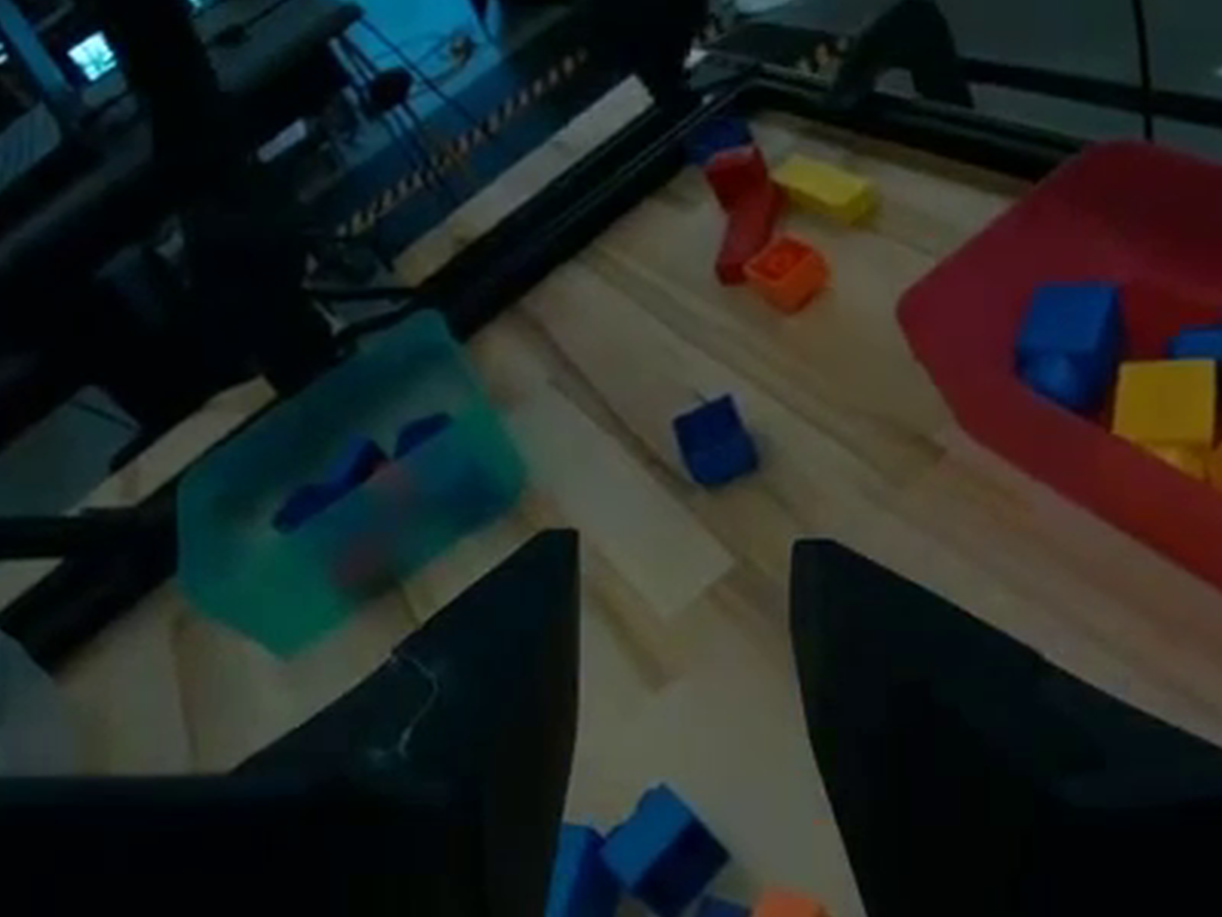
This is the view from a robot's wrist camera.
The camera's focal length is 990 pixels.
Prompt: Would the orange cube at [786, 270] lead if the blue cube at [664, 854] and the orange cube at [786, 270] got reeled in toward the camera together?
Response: No

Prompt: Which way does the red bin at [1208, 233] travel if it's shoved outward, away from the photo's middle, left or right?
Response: Right

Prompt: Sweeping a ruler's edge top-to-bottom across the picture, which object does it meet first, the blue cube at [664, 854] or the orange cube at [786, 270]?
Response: The orange cube

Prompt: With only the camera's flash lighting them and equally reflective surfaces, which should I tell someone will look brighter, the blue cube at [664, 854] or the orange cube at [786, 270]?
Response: The blue cube

